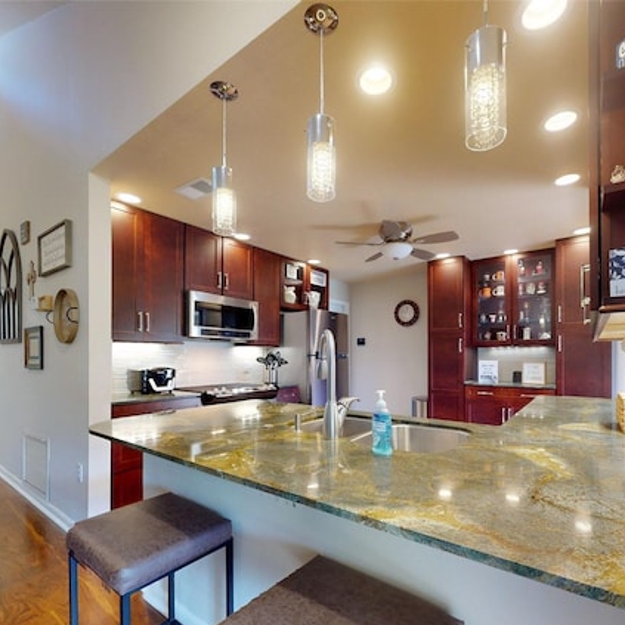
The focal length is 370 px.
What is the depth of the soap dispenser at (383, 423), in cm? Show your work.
Edge pixels: (381, 389), (382, 456)
Real span ~ 20.5 cm
Apparent span = sqrt((382 - 381)**2 + (456 - 389)**2) = 67 px
Depth = focal length * real span / apparent span = 370 * 20.5 / 67 = 113.2 cm
